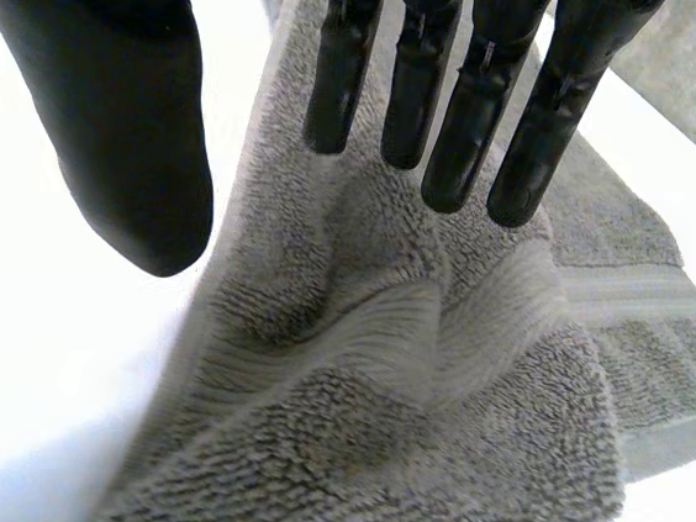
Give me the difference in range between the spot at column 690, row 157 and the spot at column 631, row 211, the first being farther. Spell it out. Twenty-three centimetres
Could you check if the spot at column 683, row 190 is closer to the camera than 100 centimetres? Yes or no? Yes
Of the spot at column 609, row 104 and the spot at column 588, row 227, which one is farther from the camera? The spot at column 609, row 104
